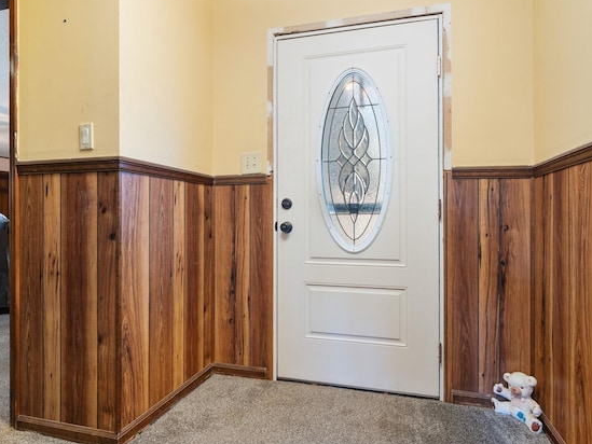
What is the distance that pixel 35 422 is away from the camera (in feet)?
4.85

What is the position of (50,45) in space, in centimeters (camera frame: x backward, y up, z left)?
(-147, 71, 99)

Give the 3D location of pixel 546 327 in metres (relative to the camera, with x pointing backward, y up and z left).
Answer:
(-1.47, -0.44, -1.05)

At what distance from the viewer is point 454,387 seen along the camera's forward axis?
1.67 meters

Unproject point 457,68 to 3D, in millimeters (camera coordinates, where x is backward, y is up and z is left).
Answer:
(-1672, 727, -767)

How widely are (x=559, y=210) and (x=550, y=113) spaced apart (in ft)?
1.33

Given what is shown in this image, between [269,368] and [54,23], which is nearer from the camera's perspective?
[54,23]

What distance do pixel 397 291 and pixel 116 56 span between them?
5.20 ft

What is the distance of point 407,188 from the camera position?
5.70 ft

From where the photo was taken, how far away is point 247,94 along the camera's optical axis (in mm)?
1973

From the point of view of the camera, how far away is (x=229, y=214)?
2001 mm

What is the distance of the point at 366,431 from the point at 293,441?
0.30m

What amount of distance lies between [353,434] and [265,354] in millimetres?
658

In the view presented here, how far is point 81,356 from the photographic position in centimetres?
143

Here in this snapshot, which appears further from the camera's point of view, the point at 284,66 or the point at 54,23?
the point at 284,66

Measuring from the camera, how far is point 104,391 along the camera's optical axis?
139cm

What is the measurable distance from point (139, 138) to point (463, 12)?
1.58m

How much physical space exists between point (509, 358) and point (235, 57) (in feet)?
6.76

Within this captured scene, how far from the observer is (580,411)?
3.87ft

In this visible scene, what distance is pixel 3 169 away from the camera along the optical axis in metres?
7.24
